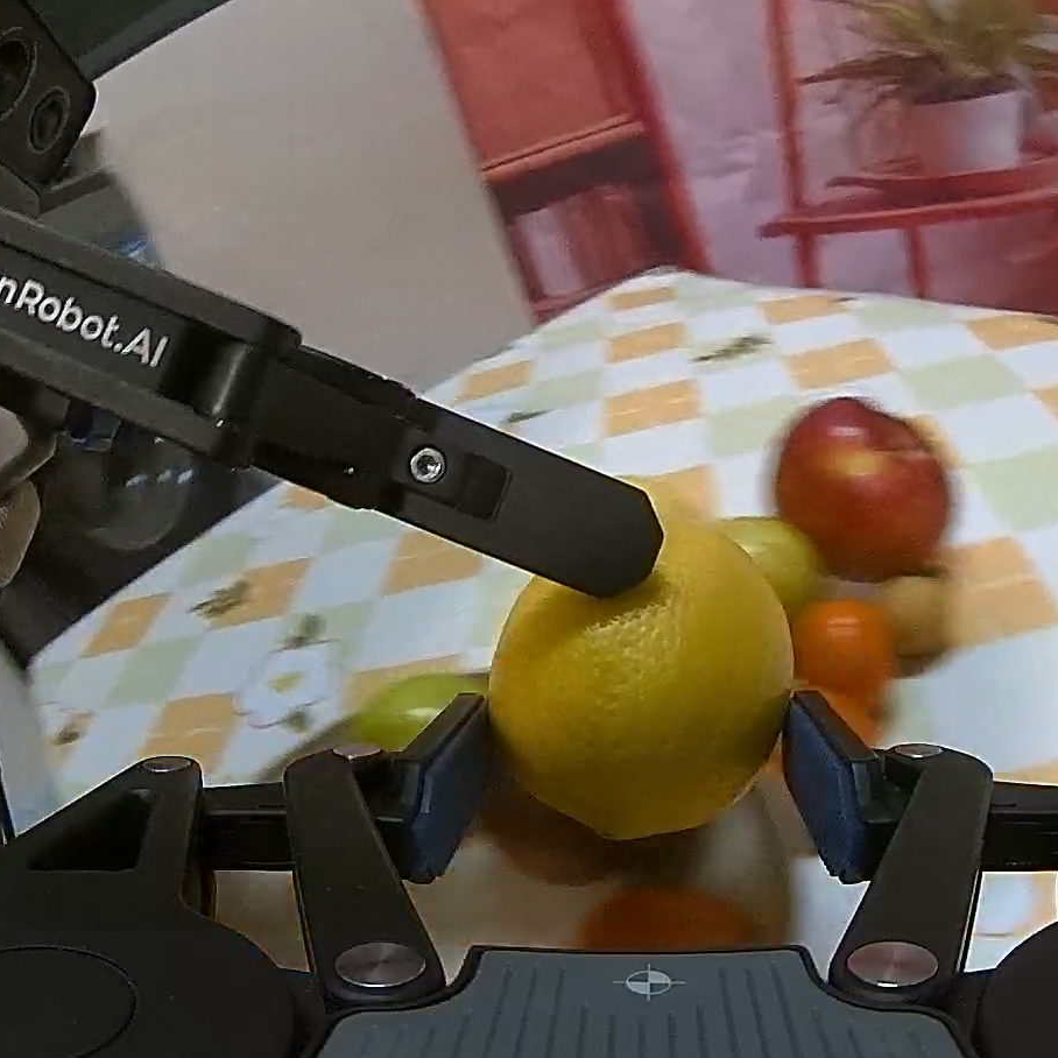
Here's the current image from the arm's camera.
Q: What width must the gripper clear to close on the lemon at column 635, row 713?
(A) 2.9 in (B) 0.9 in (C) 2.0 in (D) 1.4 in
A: (C) 2.0 in
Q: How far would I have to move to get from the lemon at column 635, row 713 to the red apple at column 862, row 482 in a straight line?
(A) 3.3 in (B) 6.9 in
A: (B) 6.9 in
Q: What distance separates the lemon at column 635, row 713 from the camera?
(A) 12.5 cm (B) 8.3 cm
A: (A) 12.5 cm
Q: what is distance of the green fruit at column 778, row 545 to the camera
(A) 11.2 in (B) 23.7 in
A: (A) 11.2 in
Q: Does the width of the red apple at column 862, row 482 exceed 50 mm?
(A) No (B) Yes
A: (B) Yes
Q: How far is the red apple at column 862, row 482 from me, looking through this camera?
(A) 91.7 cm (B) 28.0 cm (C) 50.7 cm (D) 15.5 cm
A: (B) 28.0 cm
